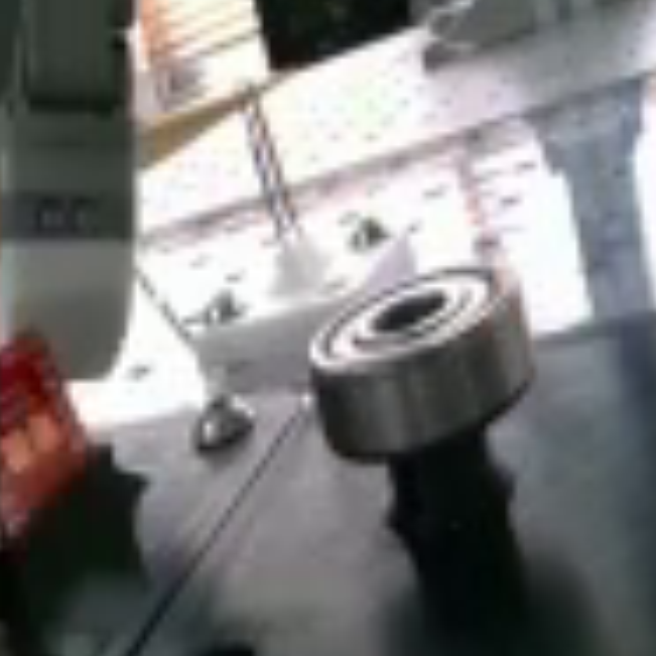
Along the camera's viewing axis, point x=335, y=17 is 252.5 cm out.
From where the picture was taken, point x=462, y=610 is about 9.2 cm away.
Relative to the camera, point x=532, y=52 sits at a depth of 40.9 cm.
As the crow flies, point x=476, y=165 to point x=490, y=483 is 18.0 cm.
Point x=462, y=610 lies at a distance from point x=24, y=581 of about 5.8 cm.
